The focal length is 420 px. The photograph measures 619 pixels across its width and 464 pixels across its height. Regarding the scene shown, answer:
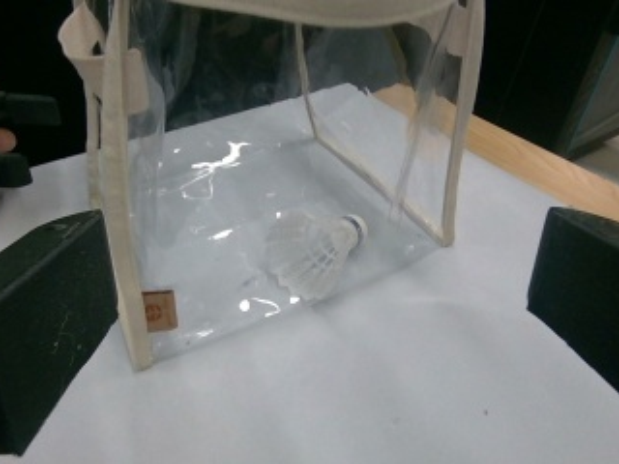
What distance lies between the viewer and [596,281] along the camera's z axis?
7.9 centimetres

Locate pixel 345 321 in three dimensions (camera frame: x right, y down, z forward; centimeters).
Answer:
(2.4, 6.0, 28.3)

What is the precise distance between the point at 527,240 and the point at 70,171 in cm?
43.5

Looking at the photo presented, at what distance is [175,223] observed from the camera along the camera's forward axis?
36.5cm

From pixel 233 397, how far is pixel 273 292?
0.081 meters

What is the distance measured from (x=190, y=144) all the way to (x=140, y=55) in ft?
0.953

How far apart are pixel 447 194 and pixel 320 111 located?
0.202 metres

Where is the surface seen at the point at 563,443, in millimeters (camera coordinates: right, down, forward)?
(133, 111, 224)

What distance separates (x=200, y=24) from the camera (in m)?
0.359

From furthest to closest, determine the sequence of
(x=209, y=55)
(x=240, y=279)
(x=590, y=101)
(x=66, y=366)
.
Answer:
1. (x=590, y=101)
2. (x=209, y=55)
3. (x=240, y=279)
4. (x=66, y=366)

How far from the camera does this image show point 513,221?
35.9 cm

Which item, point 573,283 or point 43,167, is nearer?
point 573,283

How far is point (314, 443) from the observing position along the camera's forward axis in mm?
224

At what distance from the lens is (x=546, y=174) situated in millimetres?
441

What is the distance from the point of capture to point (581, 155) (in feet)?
5.459

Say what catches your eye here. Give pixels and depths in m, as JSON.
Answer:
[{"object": "white shuttlecock", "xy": [314, 250], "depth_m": 0.334}, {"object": "bag", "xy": [269, 145], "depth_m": 0.457}, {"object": "small brown tag", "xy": [155, 312], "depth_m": 0.238}]

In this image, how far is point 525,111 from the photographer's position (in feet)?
4.646

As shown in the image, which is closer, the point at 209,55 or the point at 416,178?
the point at 416,178
